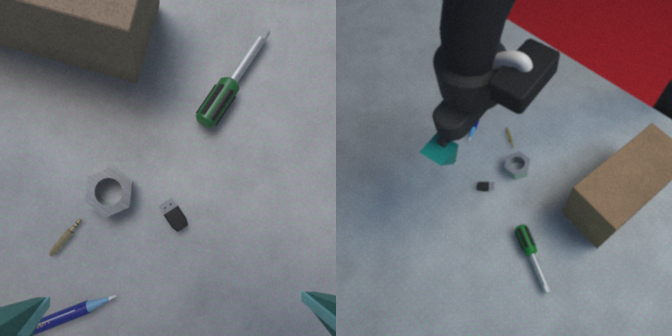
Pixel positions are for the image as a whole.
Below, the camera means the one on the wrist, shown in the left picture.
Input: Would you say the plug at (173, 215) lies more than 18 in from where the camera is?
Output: No
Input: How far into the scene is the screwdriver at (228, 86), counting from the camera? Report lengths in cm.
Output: 23.2 cm
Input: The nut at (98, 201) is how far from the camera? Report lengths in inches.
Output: 8.9 in
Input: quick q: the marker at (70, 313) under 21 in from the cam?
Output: Yes
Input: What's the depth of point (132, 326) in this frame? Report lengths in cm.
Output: 24.6 cm
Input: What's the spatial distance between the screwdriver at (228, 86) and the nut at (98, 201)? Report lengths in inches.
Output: 5.9 in
